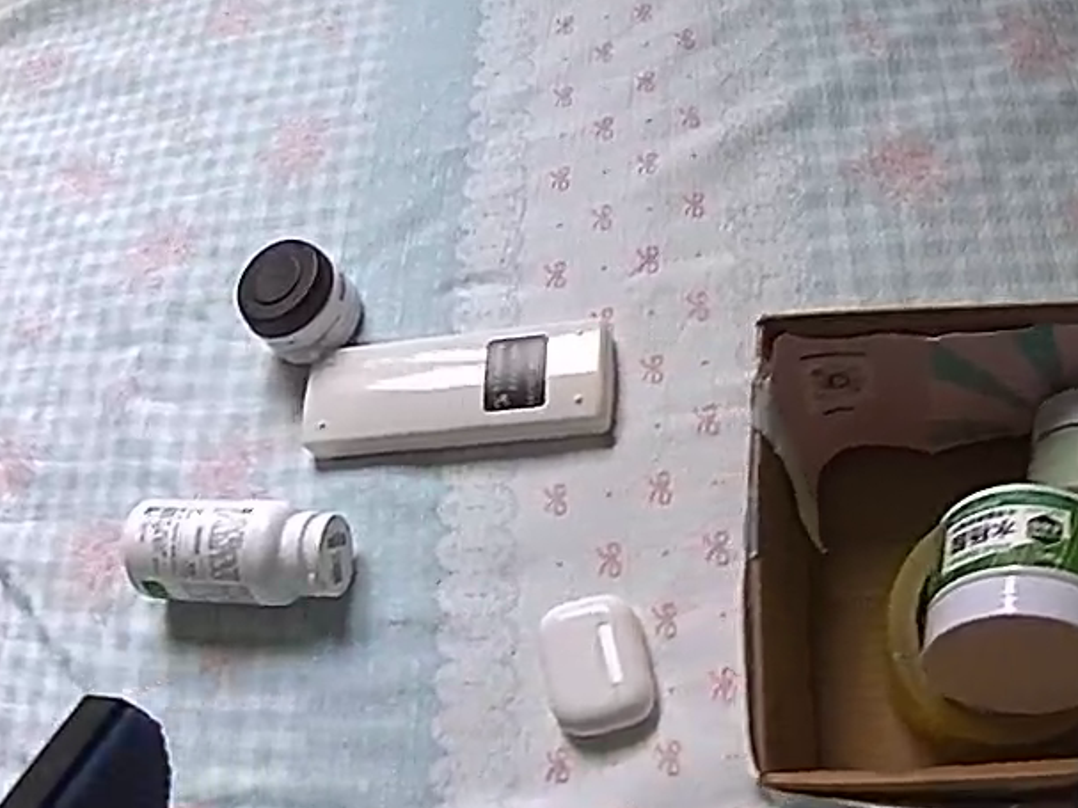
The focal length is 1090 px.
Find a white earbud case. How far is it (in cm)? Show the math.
Pixel: (599, 666)
Opposite edges: (584, 599), (612, 742)
Size in the image = sqrt((612 - 584)**2 + (742 - 599)**2) = 146 px
Actual size ~ 6.2 cm
Distance = focal length * actual size / size in the image = 1090 * 6.2 / 146 = 46.3 cm
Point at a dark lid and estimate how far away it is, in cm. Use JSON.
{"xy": [297, 299], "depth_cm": 52.3}
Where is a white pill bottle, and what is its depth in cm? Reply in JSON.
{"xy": [235, 551], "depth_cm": 46.4}
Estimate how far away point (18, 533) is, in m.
0.541
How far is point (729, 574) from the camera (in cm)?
46.3
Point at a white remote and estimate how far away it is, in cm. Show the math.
Pixel: (462, 396)
Opposite edges: (454, 336), (463, 453)
Size in the image = sqrt((463 - 454)**2 + (453 - 336)**2) = 117 px
Actual size ~ 5.8 cm
Distance = focal length * actual size / size in the image = 1090 * 5.8 / 117 = 54.0 cm
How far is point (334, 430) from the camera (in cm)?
51.9
